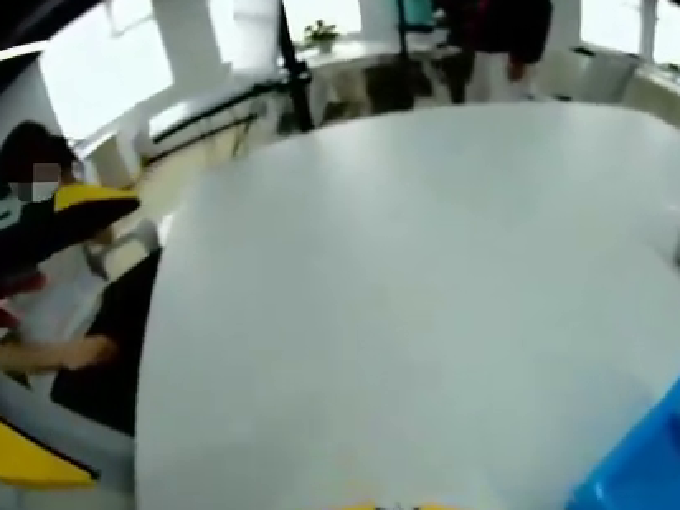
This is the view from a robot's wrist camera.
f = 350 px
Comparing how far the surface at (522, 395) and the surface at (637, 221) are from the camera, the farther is the surface at (637, 221).
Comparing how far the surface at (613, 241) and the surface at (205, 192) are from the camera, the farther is the surface at (205, 192).
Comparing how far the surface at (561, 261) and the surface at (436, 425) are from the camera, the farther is the surface at (561, 261).
